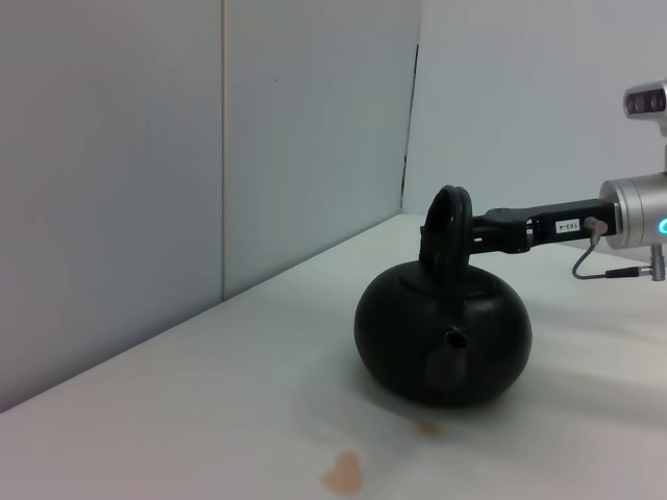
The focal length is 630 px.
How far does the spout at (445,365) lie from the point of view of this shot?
42.5 centimetres
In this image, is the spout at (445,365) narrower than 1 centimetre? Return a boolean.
false
